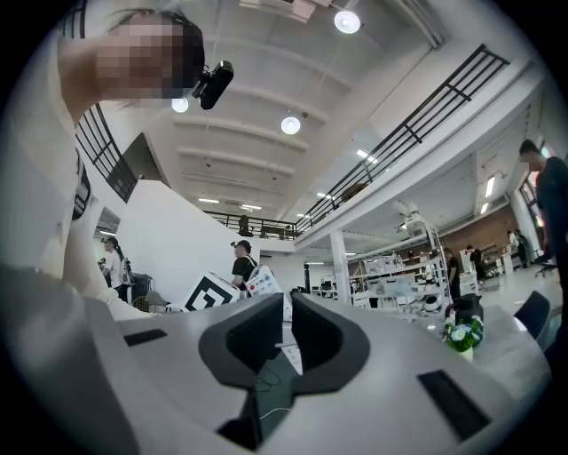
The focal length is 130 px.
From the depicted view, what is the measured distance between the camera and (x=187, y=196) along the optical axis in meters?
7.77

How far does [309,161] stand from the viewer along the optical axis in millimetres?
5544

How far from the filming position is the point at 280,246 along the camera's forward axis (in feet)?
19.79

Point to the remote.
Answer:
(264, 281)

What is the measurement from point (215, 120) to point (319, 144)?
420.7 cm

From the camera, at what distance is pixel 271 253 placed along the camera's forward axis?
6.49 metres

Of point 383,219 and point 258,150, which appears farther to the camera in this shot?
point 258,150

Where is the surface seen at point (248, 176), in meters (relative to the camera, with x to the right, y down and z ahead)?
(-2.073, -2.736, 6.822)

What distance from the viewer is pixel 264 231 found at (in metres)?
6.10

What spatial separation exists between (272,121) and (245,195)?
4.86 metres

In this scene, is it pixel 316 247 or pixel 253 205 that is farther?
pixel 253 205

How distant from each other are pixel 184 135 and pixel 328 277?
1130.8cm

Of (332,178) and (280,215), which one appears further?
(280,215)

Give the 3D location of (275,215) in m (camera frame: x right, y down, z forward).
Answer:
(-0.789, -0.839, 9.612)

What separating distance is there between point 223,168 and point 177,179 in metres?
2.76

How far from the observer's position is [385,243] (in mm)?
5450

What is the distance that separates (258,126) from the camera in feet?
14.79

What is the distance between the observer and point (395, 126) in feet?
7.17
